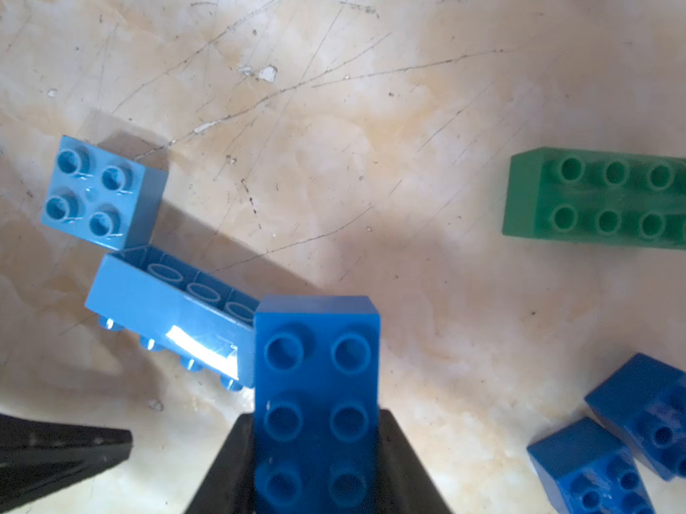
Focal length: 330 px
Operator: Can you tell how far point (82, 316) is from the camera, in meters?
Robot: Approximately 0.133 m.
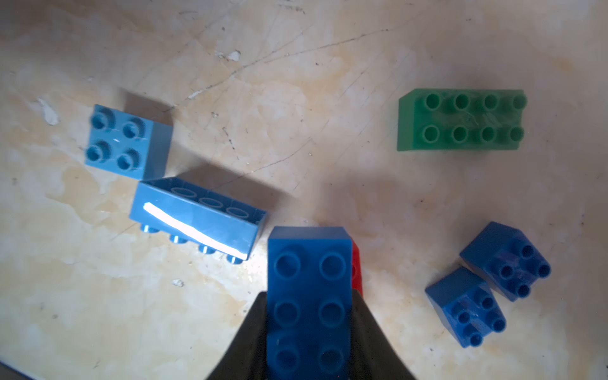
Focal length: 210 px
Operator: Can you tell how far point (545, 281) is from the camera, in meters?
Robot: Approximately 0.153 m.
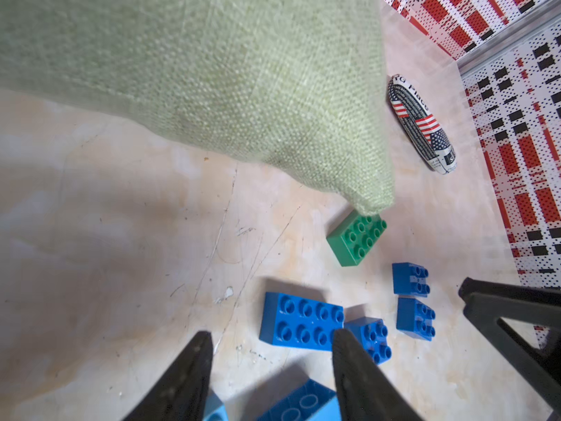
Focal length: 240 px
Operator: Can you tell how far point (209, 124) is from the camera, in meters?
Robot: Approximately 0.097 m.
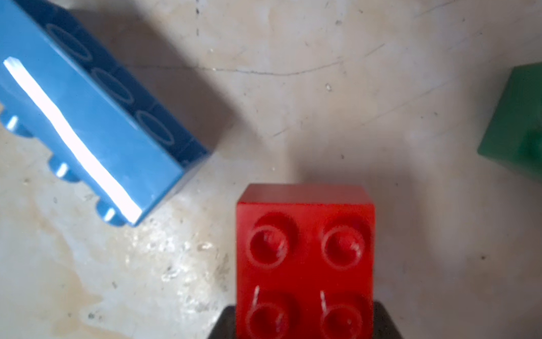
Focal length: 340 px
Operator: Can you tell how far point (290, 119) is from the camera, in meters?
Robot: Approximately 0.116 m.
